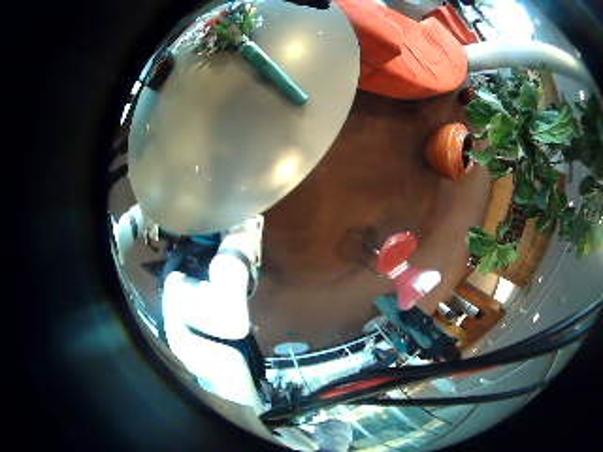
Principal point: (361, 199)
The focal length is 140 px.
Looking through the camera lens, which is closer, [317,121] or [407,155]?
[317,121]

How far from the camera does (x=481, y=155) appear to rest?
616 millimetres

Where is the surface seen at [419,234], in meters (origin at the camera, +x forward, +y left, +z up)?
(2.046, -0.873, -0.545)

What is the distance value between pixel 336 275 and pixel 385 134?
160.2 cm

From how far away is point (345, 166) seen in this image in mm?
1197

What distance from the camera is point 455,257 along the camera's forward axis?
11.202 ft

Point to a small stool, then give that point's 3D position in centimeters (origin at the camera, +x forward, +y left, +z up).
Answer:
[396, 251], at (119.3, -30.4, -46.6)

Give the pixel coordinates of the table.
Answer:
(227, 142)

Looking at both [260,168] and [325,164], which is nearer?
[260,168]

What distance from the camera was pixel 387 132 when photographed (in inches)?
51.32

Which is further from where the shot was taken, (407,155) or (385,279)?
(385,279)

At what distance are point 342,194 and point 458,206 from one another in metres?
2.538

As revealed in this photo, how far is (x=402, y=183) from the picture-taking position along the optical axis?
5.187ft

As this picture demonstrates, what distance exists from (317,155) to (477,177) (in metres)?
3.863

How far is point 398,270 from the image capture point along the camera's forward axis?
125.6 centimetres

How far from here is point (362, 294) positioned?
1809 millimetres

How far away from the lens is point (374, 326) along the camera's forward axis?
2.267m

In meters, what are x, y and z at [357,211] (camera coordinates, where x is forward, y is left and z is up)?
(1.380, 0.052, -0.126)

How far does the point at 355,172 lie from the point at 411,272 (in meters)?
1.066
